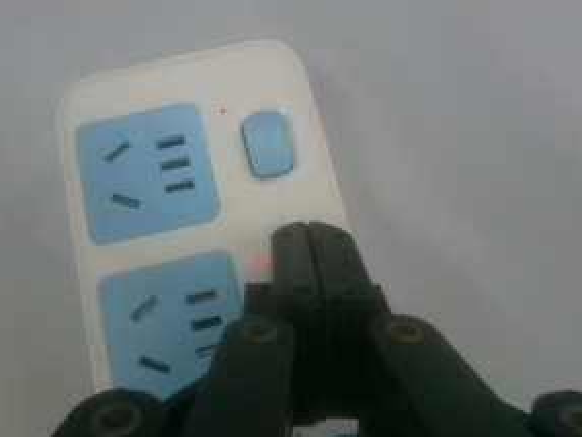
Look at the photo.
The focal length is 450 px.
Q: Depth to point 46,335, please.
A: 133 mm.
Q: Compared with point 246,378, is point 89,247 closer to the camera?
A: Nope.
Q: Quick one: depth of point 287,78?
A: 122 mm.
